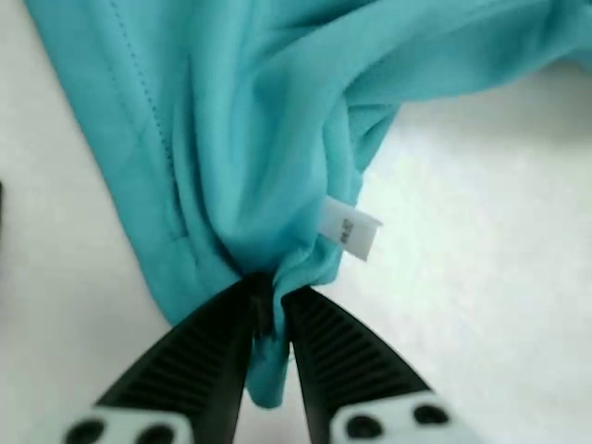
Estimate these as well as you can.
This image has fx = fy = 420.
Work out how far the surface at (x=144, y=259) is from the surface at (x=570, y=421). About 5.5 inches.
The surface at (x=217, y=165) is how far from the camera? About 4.6 inches.
what depth is the surface at (x=144, y=259) at About 5.1 inches.
Would you say the surface at (x=138, y=419) lies more than 6 inches from where the camera is? No.
Measure the surface at (x=517, y=370) to the surface at (x=138, y=419), straight line. About 4.2 inches.
How far from the camera would you say the surface at (x=182, y=232) is? About 5.0 inches.
